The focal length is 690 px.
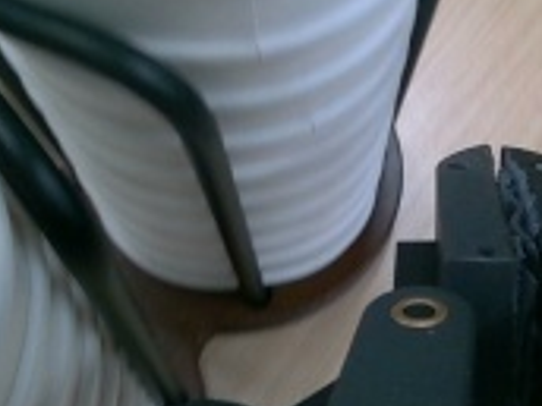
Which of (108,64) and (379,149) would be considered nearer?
(108,64)

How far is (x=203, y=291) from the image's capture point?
0.211 meters

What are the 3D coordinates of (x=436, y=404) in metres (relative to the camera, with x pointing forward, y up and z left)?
(0.059, -0.018, -0.014)

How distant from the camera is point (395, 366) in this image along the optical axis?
65 millimetres

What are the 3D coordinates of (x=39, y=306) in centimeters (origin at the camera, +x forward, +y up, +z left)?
(11.0, -1.5, 3.3)

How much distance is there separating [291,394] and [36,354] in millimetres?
112

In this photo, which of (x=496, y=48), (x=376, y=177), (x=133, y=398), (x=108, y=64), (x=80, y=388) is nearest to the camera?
(x=108, y=64)

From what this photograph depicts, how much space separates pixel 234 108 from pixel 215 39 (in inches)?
0.74

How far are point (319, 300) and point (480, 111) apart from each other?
9.9 cm

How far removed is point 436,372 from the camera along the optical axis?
63 millimetres

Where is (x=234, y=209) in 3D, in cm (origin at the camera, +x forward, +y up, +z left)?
(15.1, -0.1, 0.7)

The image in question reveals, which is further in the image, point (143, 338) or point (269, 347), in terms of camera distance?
point (269, 347)

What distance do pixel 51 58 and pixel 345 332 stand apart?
5.24 inches

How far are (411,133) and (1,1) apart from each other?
0.541 ft

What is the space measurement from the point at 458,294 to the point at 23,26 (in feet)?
0.242

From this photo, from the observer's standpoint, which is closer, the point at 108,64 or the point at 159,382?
the point at 108,64

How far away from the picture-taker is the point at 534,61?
0.856 ft

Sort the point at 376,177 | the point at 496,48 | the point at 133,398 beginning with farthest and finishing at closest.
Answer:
the point at 496,48 > the point at 376,177 > the point at 133,398

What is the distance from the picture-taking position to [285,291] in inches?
8.35

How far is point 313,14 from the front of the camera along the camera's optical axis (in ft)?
0.354

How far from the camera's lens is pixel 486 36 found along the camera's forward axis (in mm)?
267

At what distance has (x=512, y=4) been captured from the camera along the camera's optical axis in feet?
0.898

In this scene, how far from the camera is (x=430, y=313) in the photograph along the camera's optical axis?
7.4 cm
